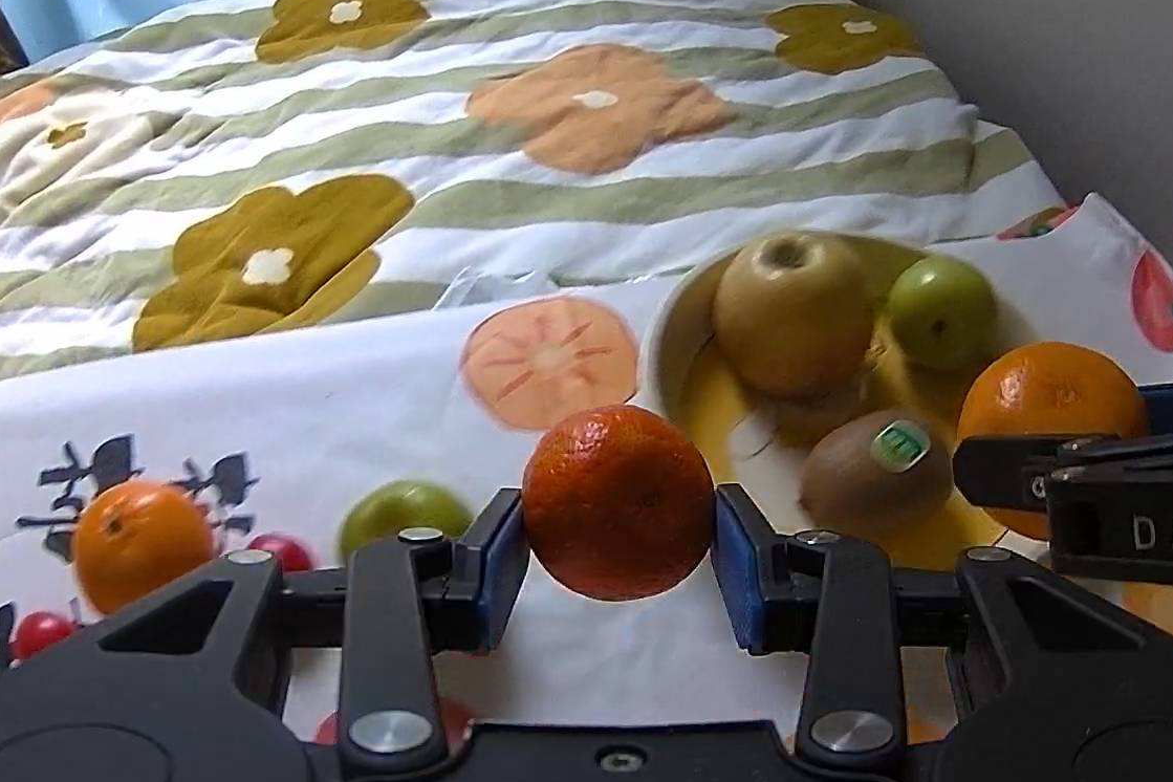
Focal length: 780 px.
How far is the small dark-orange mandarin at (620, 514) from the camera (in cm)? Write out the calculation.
Actual size ≈ 3.6 cm
Endpoints: (600, 408), (637, 600)
Apparent size = √((637 - 600)² + (600 - 408)²) = 196 px
Depth = focal length × actual size / apparent size = 780 × 3.6 / 196 = 14.3 cm
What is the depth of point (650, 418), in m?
0.14
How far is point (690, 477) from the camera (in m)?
0.14
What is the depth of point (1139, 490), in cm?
10.8
